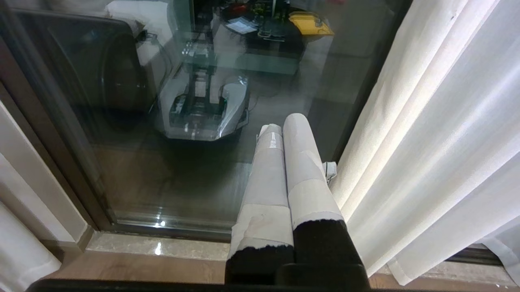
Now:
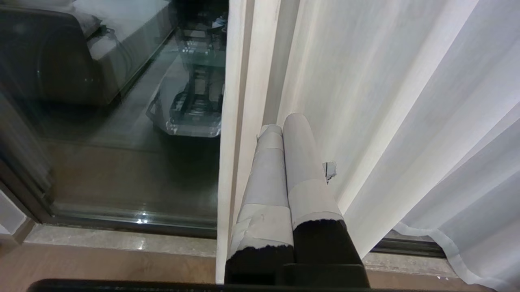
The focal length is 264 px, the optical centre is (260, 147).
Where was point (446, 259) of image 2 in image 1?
[503, 267]
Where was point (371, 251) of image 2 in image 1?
[423, 259]
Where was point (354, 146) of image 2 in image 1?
[461, 159]
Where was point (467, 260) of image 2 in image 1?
out of view
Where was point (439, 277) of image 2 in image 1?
[498, 285]
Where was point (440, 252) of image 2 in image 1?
[494, 259]
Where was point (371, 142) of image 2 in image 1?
[487, 155]
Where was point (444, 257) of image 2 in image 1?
[501, 265]
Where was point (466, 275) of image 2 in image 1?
out of view
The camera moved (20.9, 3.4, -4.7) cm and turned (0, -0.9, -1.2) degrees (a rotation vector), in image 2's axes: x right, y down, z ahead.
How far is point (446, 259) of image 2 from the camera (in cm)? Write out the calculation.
Same point in image 1: (503, 267)
Lens distortion: small
Corrected for the turn = (503, 267) rotated by (0, 0.9, 1.2) degrees = (508, 274)
Disparity in x = 508 - 446 = 62 px
Pixels from centre = 508 - 260 = 248 px
Depth = (focal length * move right - pixels from centre * move ahead) / disparity = (264 * 20.9 - 248 * (-4.7)) / 62 = (5517.6 - (-1165.6)) / 62 = 6683.2 / 62 = 107.8 cm
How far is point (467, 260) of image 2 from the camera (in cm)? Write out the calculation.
Same point in image 1: out of view, so can't triangulate
Depth ≈ 100.6 cm
